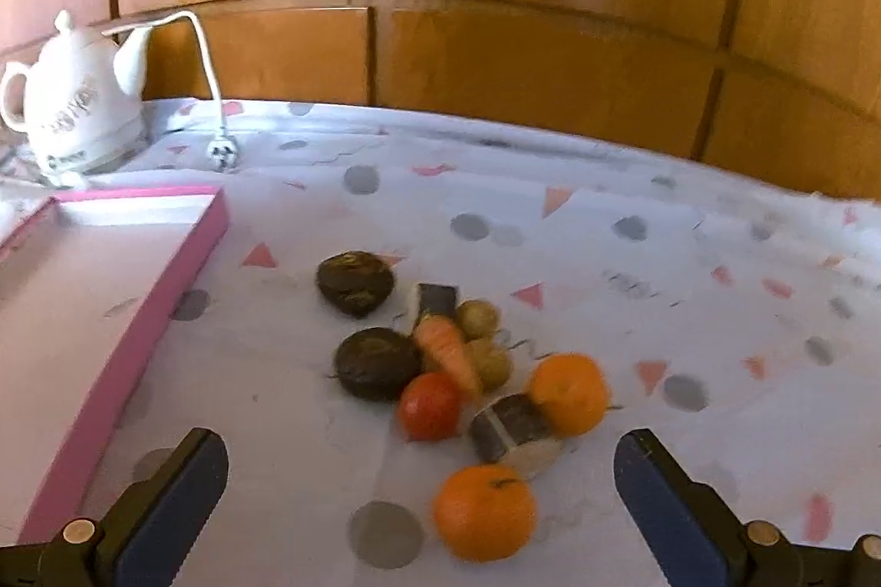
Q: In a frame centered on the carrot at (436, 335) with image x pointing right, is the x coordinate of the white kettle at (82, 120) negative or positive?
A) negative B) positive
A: A
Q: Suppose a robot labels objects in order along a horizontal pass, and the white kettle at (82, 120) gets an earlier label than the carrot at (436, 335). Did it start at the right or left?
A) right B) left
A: B
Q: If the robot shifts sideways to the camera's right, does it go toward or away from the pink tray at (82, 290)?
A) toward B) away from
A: B
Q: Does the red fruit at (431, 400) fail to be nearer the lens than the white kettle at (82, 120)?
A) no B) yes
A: A
